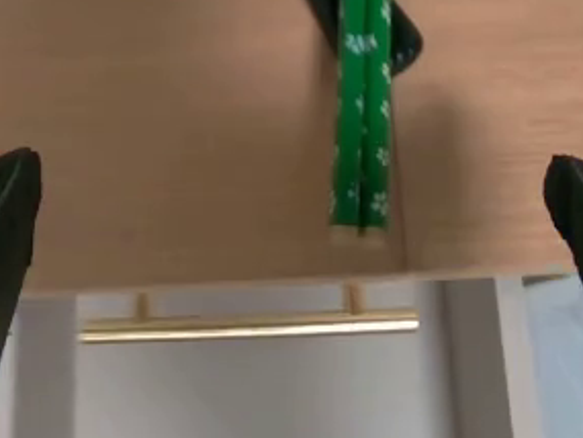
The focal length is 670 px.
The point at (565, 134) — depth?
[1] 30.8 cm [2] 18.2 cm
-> 2
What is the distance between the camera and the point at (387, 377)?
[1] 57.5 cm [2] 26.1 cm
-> 1
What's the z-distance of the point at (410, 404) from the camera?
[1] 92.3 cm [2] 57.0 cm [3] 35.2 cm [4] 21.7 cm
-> 2
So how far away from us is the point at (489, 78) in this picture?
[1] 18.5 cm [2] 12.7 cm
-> 1
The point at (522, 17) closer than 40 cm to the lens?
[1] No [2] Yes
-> 2
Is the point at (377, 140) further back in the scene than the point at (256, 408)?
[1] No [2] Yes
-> 1
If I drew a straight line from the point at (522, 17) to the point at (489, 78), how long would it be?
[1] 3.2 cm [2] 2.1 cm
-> 2
